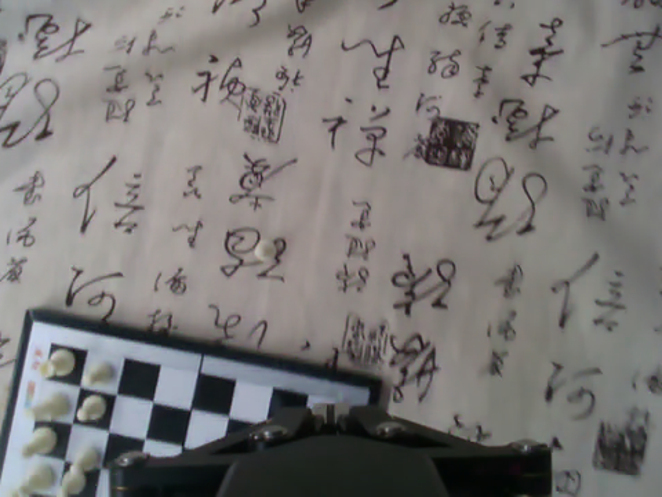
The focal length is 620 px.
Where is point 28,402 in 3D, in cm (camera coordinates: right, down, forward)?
(-18.2, 9.2, 38.1)

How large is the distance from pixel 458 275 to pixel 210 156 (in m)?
0.174

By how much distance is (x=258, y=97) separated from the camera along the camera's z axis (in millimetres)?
395

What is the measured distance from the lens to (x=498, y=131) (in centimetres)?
38.8

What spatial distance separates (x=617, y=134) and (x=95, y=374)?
13.84 inches

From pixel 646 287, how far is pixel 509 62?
0.165 metres

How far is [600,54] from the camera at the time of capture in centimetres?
39.1

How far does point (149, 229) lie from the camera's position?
1.296 ft

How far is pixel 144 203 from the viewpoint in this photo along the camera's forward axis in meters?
0.395

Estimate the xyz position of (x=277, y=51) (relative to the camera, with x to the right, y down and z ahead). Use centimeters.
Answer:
(-3.4, -12.4, 39.4)

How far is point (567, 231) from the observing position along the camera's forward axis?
0.390 meters

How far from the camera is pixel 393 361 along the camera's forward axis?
15.46 inches

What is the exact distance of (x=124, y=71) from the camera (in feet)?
1.287

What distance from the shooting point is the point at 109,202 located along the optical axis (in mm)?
395

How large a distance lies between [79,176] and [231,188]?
9.5 centimetres

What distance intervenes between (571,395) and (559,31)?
0.229 meters

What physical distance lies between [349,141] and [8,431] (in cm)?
27.2

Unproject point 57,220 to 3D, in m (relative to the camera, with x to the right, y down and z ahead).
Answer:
(-0.171, -0.018, 0.395)
